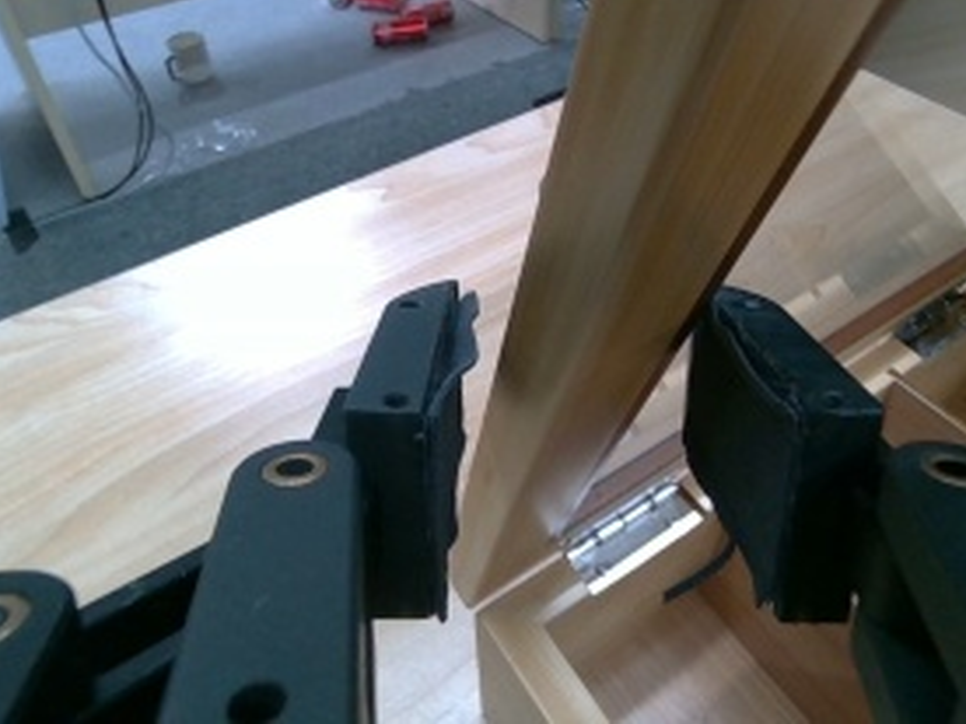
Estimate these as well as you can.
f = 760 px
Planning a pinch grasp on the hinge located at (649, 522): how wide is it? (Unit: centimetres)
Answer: I'd put it at 1.5cm.
